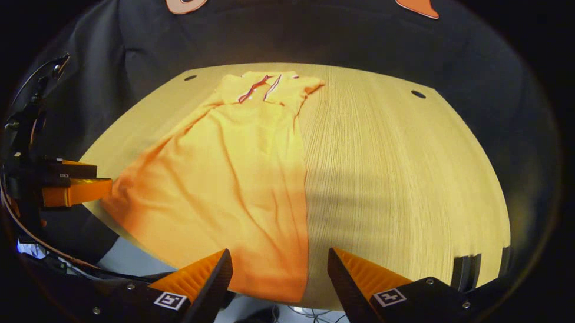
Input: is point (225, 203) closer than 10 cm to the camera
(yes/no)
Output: No
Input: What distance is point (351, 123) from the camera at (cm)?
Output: Roughly 30.6 cm
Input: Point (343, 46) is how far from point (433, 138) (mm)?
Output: Roughly 468 mm
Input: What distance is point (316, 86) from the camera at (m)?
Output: Roughly 0.409 m
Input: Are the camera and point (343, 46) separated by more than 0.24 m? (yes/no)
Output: Yes
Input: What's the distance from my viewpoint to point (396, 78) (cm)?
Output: Roughly 55.3 cm
